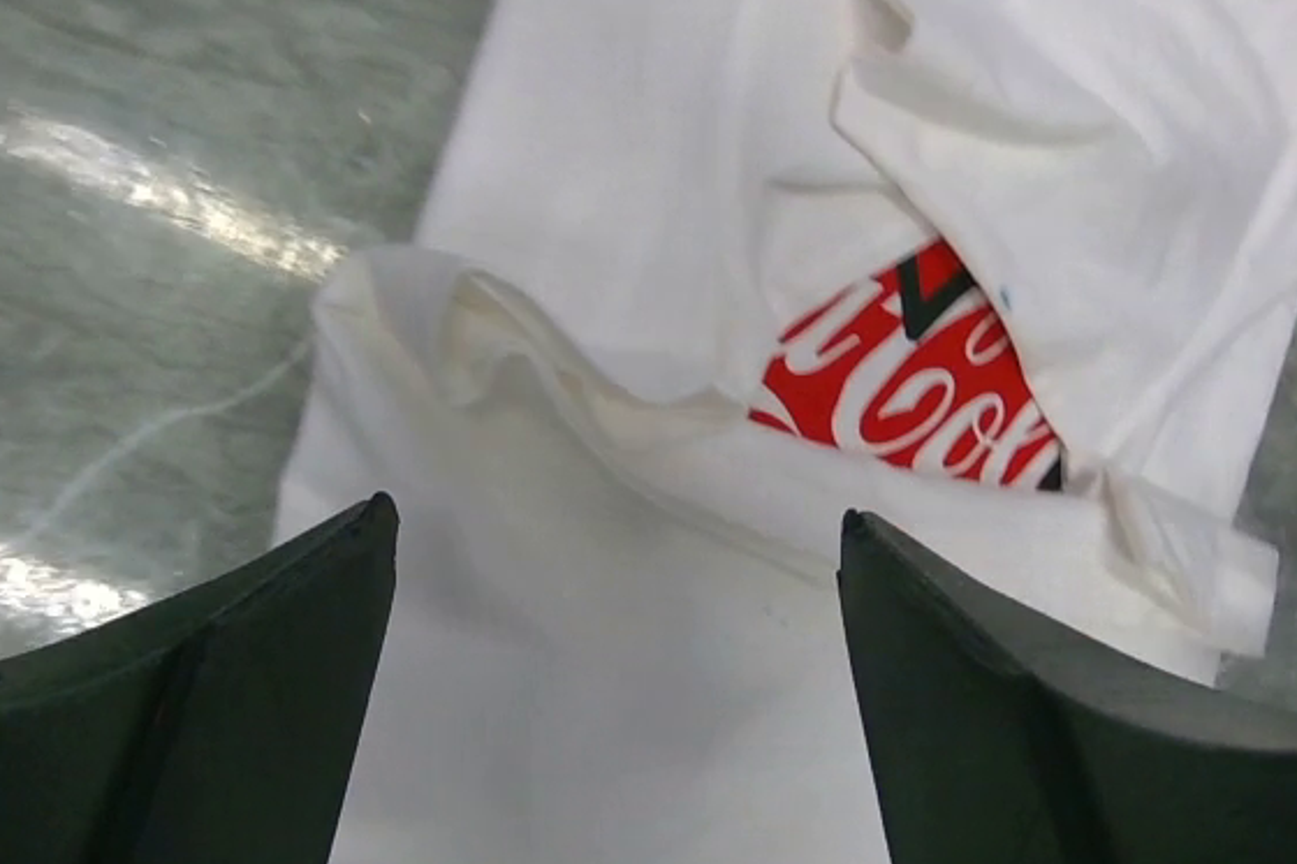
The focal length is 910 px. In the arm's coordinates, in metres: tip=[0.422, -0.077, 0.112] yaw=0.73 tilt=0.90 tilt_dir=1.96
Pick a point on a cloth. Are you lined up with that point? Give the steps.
Cloth: at (904, 191)
Spot straight below the gripper: (491, 467)
Offset right in the image ≈ 0.121 m
Offset up in the image ≈ 0.080 m
Image right, in the arm's axes = (cos(yaw), sin(yaw)) = (cos(0.73), sin(0.73)) = (0.745, 0.667)
Image up, in the arm's axes = (-sin(yaw), cos(yaw)) = (-0.667, 0.745)
Move = offset right · image right + offset up · image up = 0.121 · (0.745, 0.667) + 0.080 · (-0.667, 0.745) = (0.037, 0.140) m
Target = tip + move = (0.422, -0.077) + (0.037, 0.140) = (0.459, 0.063) m
Length of the move = √(0.037² + 0.140²) = 0.145 m
Lined up (within 0.02 m)? 0.145 ≥ 0.02, so no
